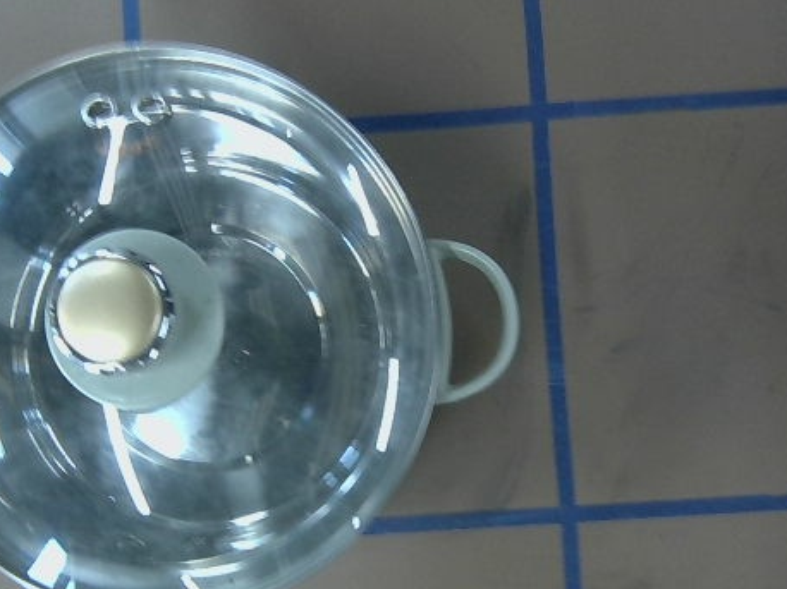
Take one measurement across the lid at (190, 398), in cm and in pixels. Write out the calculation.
Actual span ≈ 24.4 cm
Edge pixels: (31, 80), (283, 584)
Span in the image = √((283 - 31)² + (584 - 80)²) = 563 px
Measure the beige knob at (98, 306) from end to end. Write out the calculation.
Actual span ≈ 3.6 cm
Edge pixels: (58, 293), (158, 326)
Span in the image = √((158 - 58)² + (326 - 293)²) = 105 px
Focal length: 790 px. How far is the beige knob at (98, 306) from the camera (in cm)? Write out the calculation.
Depth = focal length × actual span / span in the image = 790 × 3.6 / 105 = 27.1 cm
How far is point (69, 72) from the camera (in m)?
0.34
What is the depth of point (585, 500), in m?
0.47
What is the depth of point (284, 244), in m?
0.39
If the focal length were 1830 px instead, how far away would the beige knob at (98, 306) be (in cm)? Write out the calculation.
Depth = focal length × actual span / span in the image = 1830 × 3.6 / 105 = 62.7 cm
